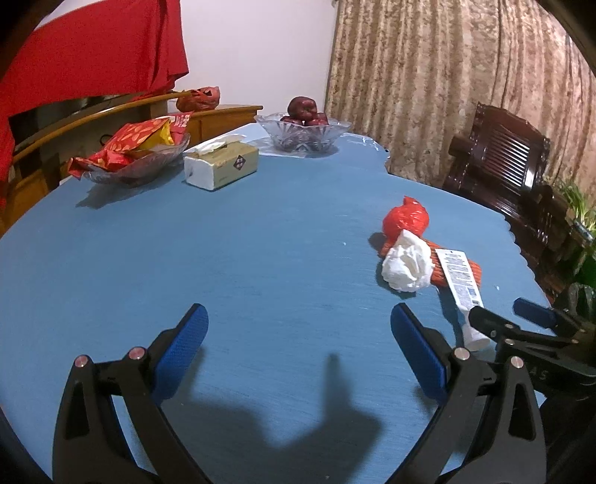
Of the two, the blue table at (x=261, y=242) and the surface at (x=449, y=75), which one is farther back?

surface at (x=449, y=75)

Going by depth from the camera, is the surface at (x=267, y=203) the nearer one relative to the tube at (x=460, y=277)? Yes or no?

No

please estimate depth for the tissue box at (x=224, y=164)
I need it in meters.

0.343

Next, the distance between the tissue box at (x=224, y=164) and the surface at (x=228, y=236). I need it in meters.

0.151

What's the camera depth reading for the surface at (x=468, y=163)? I need it in meters.

1.012

